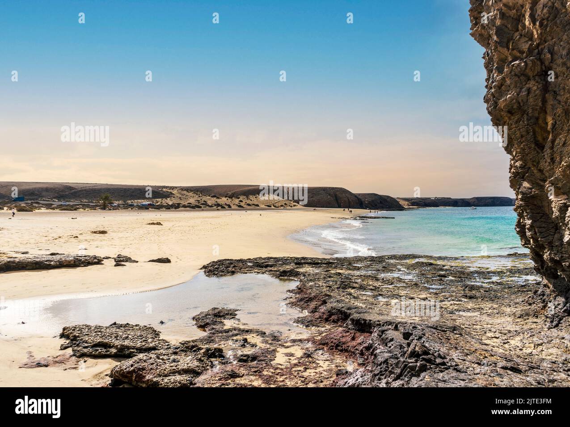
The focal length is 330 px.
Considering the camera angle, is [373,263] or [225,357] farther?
[373,263]

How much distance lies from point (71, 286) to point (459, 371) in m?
10.3

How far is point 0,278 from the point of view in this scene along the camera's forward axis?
10.4 meters

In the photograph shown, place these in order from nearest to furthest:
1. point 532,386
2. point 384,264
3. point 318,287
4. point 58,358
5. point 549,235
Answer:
point 532,386, point 58,358, point 549,235, point 318,287, point 384,264

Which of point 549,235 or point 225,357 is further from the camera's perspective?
point 549,235

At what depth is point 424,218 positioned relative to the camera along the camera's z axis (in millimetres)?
73266

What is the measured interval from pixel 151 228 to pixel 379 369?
27042 mm

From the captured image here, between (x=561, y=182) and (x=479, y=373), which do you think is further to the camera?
(x=561, y=182)

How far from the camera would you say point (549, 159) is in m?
5.98

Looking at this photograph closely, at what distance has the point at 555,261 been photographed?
6.60 meters

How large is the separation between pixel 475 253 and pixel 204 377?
20.1 metres

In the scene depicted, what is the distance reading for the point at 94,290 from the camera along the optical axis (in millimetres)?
9593

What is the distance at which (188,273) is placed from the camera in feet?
41.1

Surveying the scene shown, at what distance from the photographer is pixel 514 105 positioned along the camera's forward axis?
6344mm

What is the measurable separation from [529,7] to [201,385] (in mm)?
8142

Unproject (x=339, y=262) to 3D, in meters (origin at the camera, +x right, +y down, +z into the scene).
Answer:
(2.49, 2.25, 15.18)

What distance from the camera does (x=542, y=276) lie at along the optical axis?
25.1ft

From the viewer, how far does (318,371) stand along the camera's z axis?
4.87 metres

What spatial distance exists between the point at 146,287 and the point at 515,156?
33.8 feet

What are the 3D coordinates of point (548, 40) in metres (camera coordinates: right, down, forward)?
(4.54, -2.99, 5.74)

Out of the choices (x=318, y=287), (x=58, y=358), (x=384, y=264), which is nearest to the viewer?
(x=58, y=358)

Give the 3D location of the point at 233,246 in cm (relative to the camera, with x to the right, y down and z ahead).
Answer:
(-308, 196, 1989)

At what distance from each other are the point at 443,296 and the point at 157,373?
8.08m
